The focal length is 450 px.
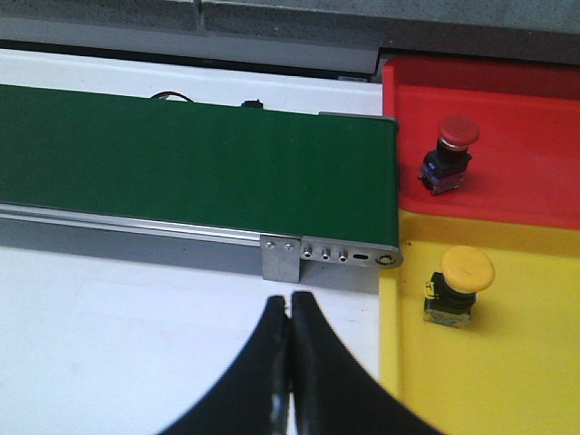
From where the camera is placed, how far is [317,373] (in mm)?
77

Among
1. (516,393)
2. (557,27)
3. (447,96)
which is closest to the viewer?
(516,393)

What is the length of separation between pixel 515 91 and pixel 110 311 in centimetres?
52.7

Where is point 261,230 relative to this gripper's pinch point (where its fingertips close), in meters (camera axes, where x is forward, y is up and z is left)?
(0.240, 0.013, 0.024)

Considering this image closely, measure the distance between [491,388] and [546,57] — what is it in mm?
381

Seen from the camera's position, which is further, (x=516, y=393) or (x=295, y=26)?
(x=295, y=26)

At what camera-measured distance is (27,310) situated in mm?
387

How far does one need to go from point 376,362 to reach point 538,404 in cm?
12.2

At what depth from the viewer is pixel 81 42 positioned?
2.002 ft

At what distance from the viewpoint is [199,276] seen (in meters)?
0.41

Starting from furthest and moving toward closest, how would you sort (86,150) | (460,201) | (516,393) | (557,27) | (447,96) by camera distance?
(447,96)
(557,27)
(460,201)
(86,150)
(516,393)

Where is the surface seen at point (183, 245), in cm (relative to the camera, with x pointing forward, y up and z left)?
(43.1, -3.7, 10.0)

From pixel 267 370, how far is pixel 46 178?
0.38m

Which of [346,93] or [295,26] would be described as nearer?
[295,26]

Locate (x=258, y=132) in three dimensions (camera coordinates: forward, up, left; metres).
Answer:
(0.426, 0.071, 0.027)

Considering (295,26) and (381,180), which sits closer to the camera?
(381,180)

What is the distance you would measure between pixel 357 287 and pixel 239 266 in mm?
110

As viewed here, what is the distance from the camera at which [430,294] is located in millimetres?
361

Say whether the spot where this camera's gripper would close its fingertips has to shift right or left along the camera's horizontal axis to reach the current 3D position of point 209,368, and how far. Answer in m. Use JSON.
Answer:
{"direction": "left", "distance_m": 0.065}

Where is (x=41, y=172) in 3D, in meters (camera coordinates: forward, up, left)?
(0.393, 0.030, 0.215)

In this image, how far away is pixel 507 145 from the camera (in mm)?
513

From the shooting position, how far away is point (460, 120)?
423 mm

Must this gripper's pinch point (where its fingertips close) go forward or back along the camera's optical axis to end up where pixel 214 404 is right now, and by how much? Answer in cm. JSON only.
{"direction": "back", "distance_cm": 4.8}

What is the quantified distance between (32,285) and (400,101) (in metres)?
0.45

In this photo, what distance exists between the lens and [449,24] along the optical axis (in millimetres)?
503

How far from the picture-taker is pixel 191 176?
1.284ft

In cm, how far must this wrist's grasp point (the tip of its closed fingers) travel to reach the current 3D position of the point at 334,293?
28.9
